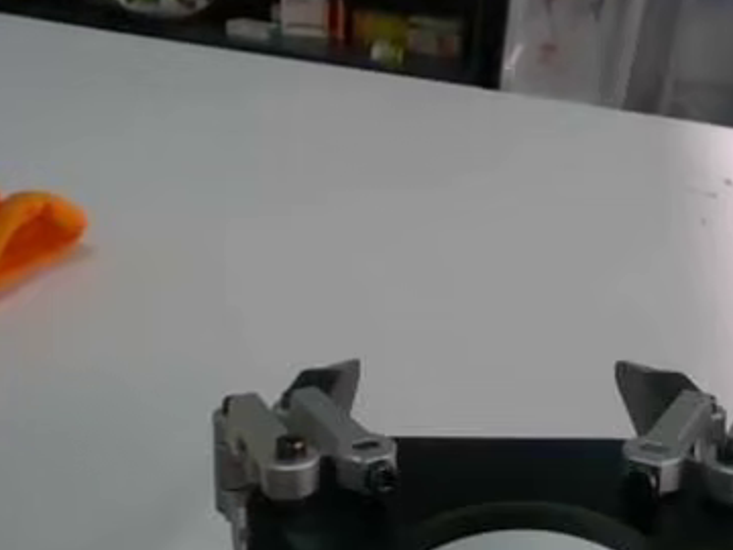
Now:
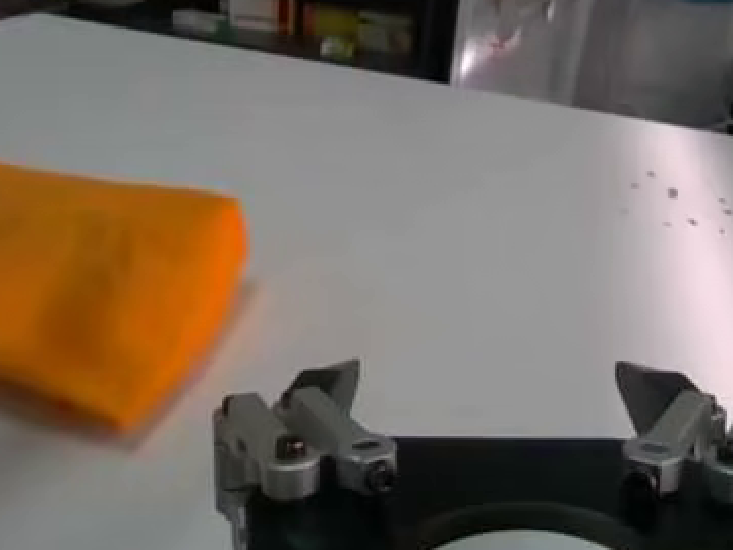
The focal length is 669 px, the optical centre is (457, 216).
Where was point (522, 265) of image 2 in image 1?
[599, 277]
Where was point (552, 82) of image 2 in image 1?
[604, 82]
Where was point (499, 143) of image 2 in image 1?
[566, 151]
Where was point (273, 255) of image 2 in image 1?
[353, 270]
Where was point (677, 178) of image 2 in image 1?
out of view
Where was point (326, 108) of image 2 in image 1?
[392, 119]
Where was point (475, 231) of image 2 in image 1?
[549, 242]
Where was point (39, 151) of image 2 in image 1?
[123, 168]
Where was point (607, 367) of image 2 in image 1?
hidden
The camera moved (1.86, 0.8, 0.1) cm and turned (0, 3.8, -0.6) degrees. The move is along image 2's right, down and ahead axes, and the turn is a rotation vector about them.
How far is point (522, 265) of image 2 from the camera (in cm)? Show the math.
Match in image 1: (599, 277)
Lens distortion: small
Without the rotation = (599, 277) rotated by (0, -3.8, 0.6) degrees = (553, 278)
Shift in x = 553 - 522 = 31 px
Pixels from centre = 553 - 457 = 96 px
Depth = (focal length · move right - pixels from centre · move ahead) / shift = (669 · 1.86 - 96 · 0.1) / 31 = (1244.34 - 9.6) / 31 = 1234.74 / 31 = 39.8 cm
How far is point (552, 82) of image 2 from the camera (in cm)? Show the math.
Match in image 1: (604, 82)
Lens distortion: small
Without the rotation = (604, 82) rotated by (0, -3.8, 0.6) degrees = (559, 85)
Shift in x = 559 - 552 = 7 px, too small to triangulate
Depth ≈ 161.1 cm
